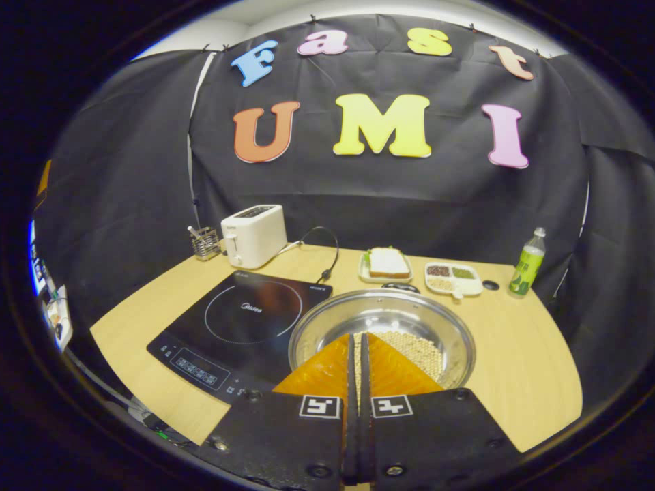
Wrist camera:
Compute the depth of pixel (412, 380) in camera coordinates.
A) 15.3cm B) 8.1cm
B) 8.1cm
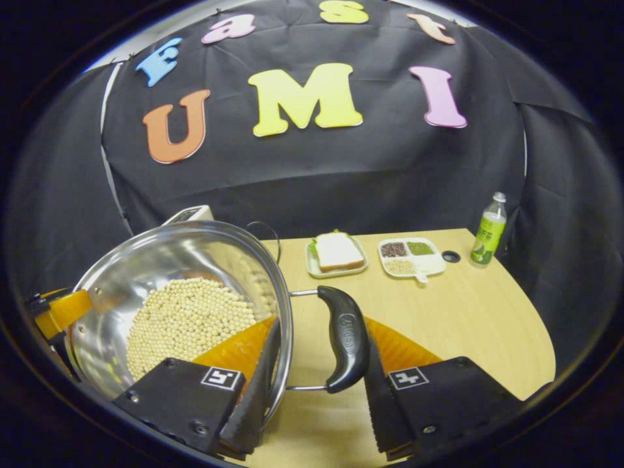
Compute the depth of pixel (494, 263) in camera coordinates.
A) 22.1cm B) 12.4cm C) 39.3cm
C) 39.3cm
